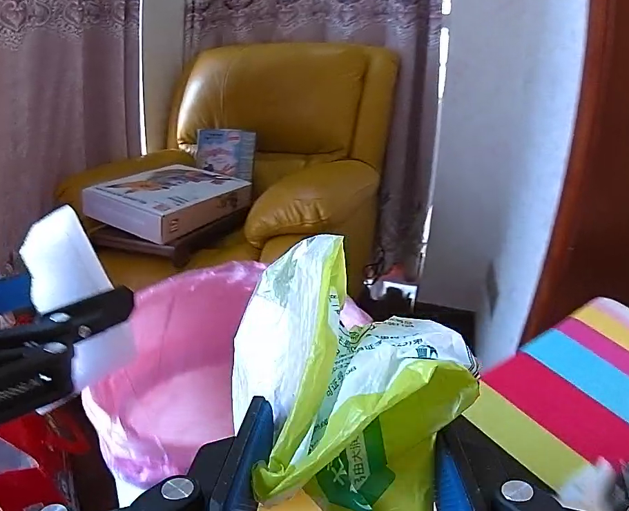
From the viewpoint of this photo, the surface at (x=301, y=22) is 1.583 metres away.
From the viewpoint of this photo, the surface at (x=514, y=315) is 0.883 metres away.
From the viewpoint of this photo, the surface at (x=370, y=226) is 1.371 metres away.
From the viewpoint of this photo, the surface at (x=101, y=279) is 0.184 metres away.
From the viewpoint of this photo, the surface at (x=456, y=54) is 1.270 metres away.
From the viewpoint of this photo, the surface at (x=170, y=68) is 1.596 metres away.
